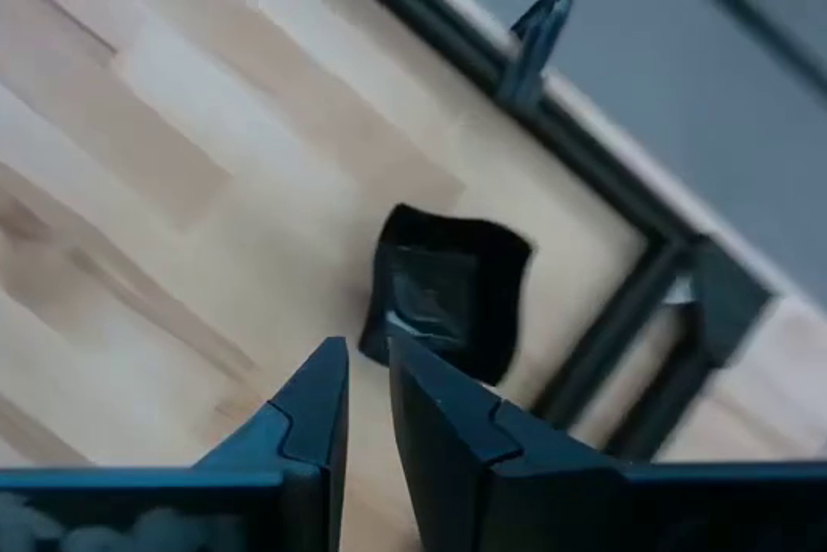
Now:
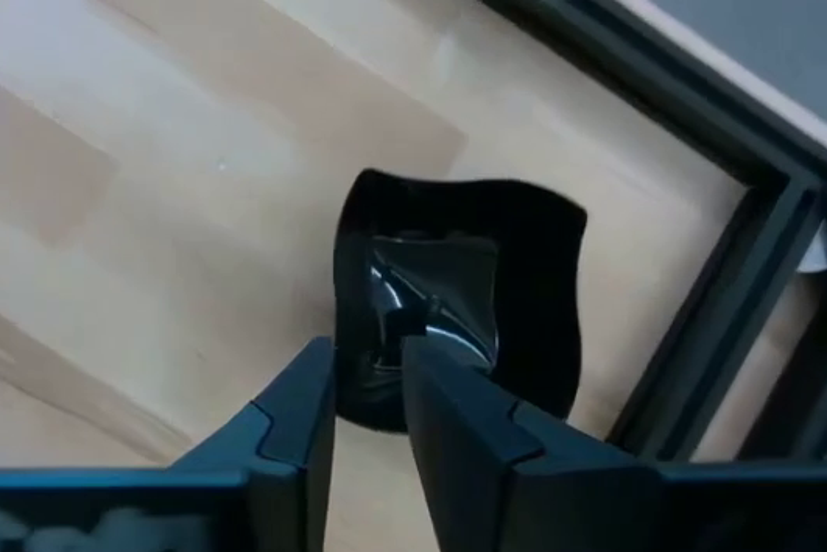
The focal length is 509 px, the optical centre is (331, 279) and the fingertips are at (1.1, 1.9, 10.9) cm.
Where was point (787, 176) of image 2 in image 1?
[665, 239]
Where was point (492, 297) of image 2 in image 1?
[469, 296]
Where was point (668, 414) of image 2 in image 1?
[575, 387]
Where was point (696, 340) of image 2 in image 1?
[599, 339]
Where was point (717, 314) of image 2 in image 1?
[614, 323]
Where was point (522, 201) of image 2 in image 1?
[494, 237]
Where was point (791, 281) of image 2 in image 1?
[664, 308]
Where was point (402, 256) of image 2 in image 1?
[415, 262]
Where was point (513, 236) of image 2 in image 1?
[486, 258]
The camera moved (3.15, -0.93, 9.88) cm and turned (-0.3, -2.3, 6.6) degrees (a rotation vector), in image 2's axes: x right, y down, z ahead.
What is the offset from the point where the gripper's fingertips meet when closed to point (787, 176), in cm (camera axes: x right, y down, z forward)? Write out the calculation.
In image 1: (665, 239)
Lens distortion: small
With the camera's turn undone = (665, 239) rotated by (0.3, 2.3, -6.6) degrees = (688, 195)
Disparity in x = 688 - 787 = -99 px
Pixels from centre = 688 - 331 = 357 px
Depth = (focal length * move right - pixels from centre * move ahead) / disparity = (509 * 3.15 - 357 * 9.88) / (-99) = (1603.35 - 3527.16) / (-99) = -1923.81 / (-99) = 19.4 cm
Right of the camera: about 17.7 cm
Down from the camera: about -4.0 cm
Offset = (right, down, depth) - fingertips = (17.7, -4.0, 19.4) - (1.1, 1.9, 10.9) = (16.6, -5.9, 8.5) cm
Would the fingertips close on that exact spot? no
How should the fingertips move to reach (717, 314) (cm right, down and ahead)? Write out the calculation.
In image 1: (614, 323)
Lens distortion: small
With the camera's turn undone = (614, 323) rotated by (0.3, 2.3, -6.6) degrees = (644, 287)
Disparity in x = 644 - 717 = -73 px
Pixels from centre = 644 - 331 = 313 px
Depth = (focal length * move right - pixels from centre * move ahead) / disparity = (509 * 3.15 - 313 * 9.88) / (-73) = (1603.35 - 3092.44) / (-73) = -1489.09 / (-73) = 20.4 cm
Right of the camera: about 15.7 cm
Down from the camera: about 1.4 cm
Offset = (right, down, depth) - fingertips = (15.7, 1.4, 20.4) - (1.1, 1.9, 10.9) = (14.6, -0.5, 9.5) cm
Would the fingertips close on that exact spot? no
